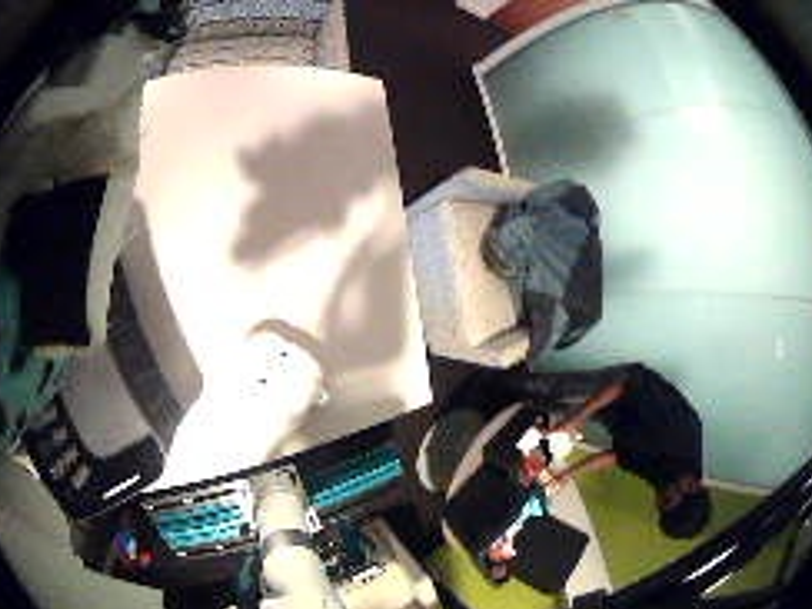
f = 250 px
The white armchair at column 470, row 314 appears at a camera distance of 1036 mm.
